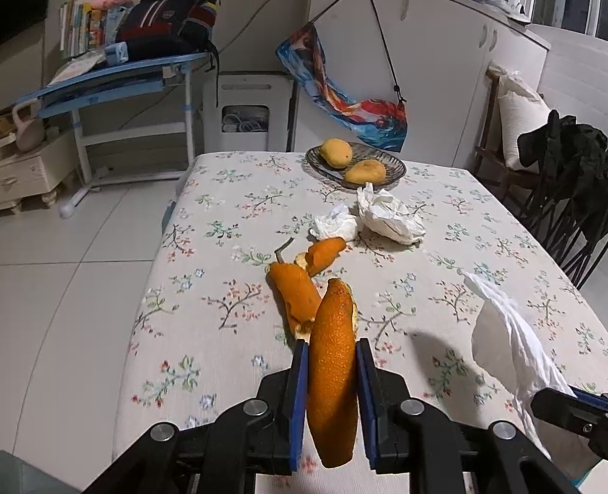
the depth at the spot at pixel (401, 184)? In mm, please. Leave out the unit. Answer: 445
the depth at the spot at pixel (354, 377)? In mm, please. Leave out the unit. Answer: 105
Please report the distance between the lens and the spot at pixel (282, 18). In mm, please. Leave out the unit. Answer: 1072
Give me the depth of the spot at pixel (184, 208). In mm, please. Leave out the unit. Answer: 337
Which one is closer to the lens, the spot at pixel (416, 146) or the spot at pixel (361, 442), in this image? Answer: spot at pixel (361, 442)
